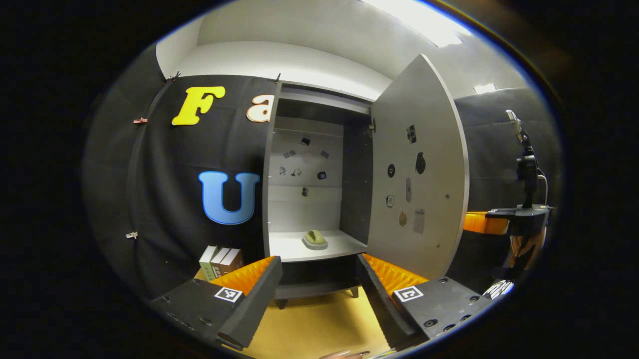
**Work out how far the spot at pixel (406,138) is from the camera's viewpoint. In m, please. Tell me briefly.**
Estimated at 0.380 meters.

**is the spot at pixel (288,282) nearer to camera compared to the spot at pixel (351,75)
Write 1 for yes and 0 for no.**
1

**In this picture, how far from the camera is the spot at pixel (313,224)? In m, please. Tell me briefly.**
0.769 meters or so.

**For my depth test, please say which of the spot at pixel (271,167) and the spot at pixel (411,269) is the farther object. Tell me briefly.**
That would be the spot at pixel (271,167).

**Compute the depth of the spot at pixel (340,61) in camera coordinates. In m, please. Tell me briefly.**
The depth is 1.159 meters.

